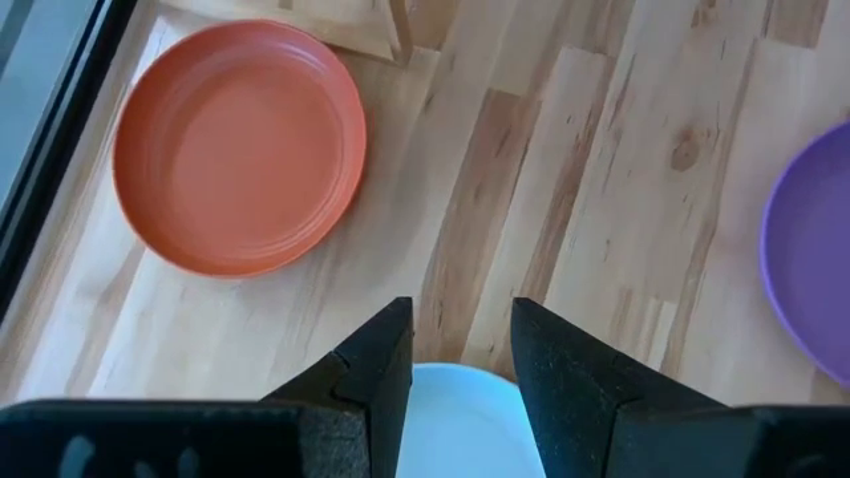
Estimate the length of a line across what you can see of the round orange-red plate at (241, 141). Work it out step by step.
True span ~ 19.6 cm
Edges: (114, 148), (364, 148)
Span in the image = 364 - 114 = 250 px
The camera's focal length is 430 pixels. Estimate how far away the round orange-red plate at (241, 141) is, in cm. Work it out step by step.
Distance = focal length * true span / span in the image = 430 * 19.6 / 250 = 33.7 cm
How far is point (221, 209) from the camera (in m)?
0.335
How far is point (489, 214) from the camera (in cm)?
32.4
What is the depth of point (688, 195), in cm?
31.1
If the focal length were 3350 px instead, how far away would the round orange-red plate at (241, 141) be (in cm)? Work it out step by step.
Distance = focal length * true span / span in the image = 3350 * 19.6 / 250 = 262.6 cm
